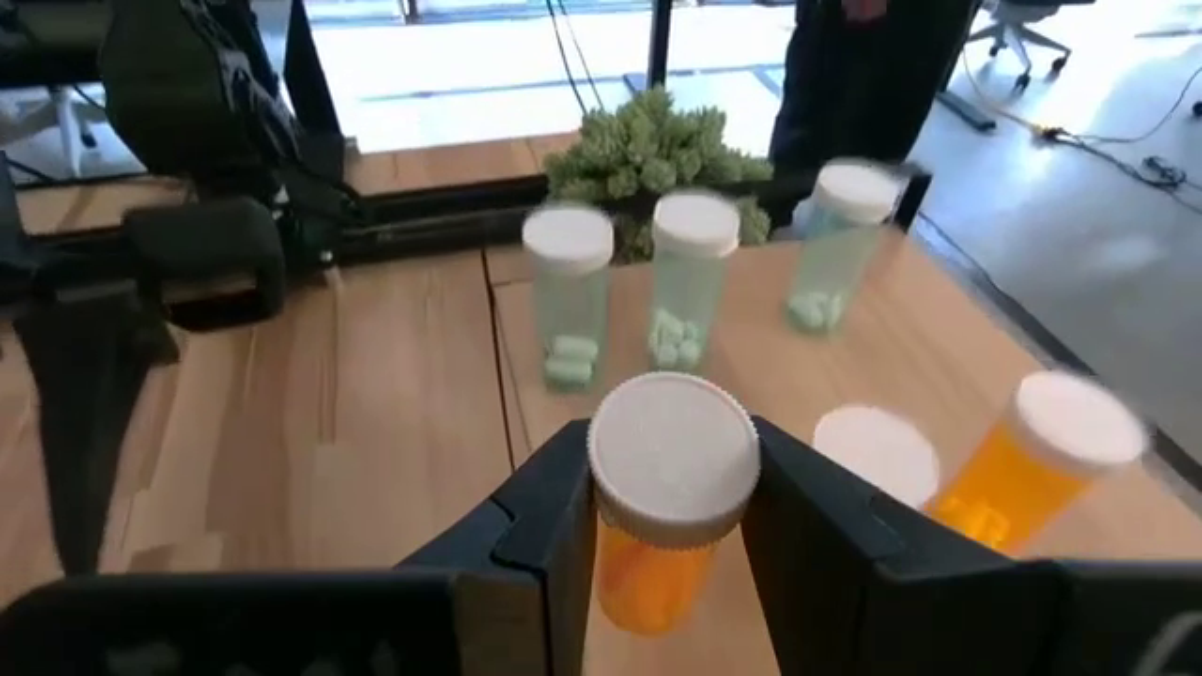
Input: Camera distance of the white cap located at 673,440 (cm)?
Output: ~9.0 centimeters.
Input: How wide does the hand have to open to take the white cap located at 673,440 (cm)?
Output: ~2.5 centimeters.
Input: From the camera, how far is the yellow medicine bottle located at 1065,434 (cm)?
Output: ~13.4 centimeters.
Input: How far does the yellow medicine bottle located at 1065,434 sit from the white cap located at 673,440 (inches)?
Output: ~4.0 inches.
